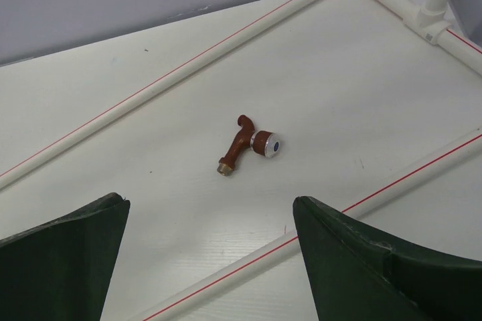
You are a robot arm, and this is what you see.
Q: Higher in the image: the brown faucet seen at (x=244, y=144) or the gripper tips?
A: the brown faucet seen at (x=244, y=144)
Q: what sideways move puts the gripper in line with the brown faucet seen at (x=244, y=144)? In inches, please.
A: 2.0 inches to the right
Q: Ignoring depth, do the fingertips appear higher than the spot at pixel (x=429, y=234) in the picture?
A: yes
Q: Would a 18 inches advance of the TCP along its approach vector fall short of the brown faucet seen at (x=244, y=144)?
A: no
